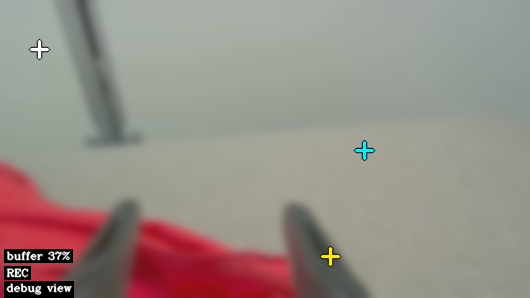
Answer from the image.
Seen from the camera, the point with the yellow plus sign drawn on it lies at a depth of 8.9 centimetres.
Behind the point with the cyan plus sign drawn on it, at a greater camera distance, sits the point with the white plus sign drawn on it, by 24.1 centimetres.
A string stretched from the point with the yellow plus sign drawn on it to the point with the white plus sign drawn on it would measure 66.9 centimetres.
